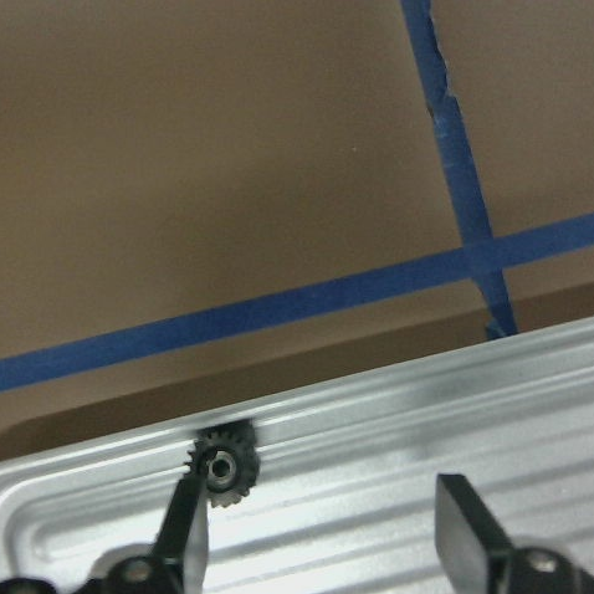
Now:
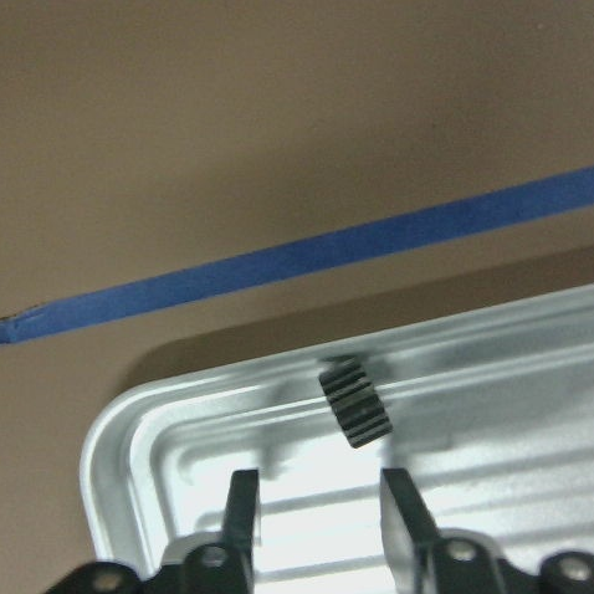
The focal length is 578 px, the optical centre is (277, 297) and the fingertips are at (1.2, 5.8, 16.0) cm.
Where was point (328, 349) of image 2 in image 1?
[191, 421]
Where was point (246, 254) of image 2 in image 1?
[104, 335]
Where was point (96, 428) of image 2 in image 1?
out of view
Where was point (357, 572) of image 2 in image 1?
out of view
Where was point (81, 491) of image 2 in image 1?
out of view
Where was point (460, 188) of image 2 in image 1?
[293, 279]
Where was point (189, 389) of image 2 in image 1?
[48, 465]
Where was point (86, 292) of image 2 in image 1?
out of view
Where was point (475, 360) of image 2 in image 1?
[335, 423]
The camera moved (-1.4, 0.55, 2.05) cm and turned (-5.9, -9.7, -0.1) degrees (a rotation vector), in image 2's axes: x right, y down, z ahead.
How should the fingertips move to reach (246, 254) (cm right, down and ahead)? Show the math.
Same point in image 1: (104, 335)
Lens distortion: small
Corrected for the turn = (104, 335) rotated by (5.9, 9.7, 0.1) degrees = (207, 275)
Parallax in x = 207 − 246 = -39 px
Pixels from centre = 207 − 277 = -70 px
Depth = (focal length × move right − pixels from centre × move ahead) ÷ parallax = (578 × (-1.4) − (-70) × 2.05) ÷ (-39) = (-809.2 − (-143.5)) ÷ (-39) = -665.7 ÷ (-39) = 17.1 cm
Right of the camera = (x − centre x) × depth ÷ focal length = (246 − 277) × 17.1 ÷ 578 = -0.9 cm
Down from the camera = (y − centre y) × depth ÷ focal length = (254 − 297) × 17.1 ÷ 578 = -1.3 cm
Offset = (right, down, depth) − fingertips = (-0.9, -1.3, 17.1) − (1.2, 5.8, 16.0) = (-2.1, -7.1, 1.1) cm
Is that point where the fingertips would close? no
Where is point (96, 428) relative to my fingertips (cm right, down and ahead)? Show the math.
Same point in image 1: out of view, so can't triangulate
Estimated depth ≈ 16.4 cm
Right of the camera = (x − centre x) × depth ÷ focal length = (96 − 277) × 16.4 ÷ 578 = -5.1 cm
Down from the camera = (y − centre y) × depth ÷ focal length = (428 − 297) × 16.4 ÷ 578 = 3.7 cm
Offset = (right, down, depth) − fingertips = (-5.1, 3.7, 16.4) − (1.2, 5.8, 16.0) = (-6.3, -2.1, 0.4) cm
Is that point where the fingertips would close? no
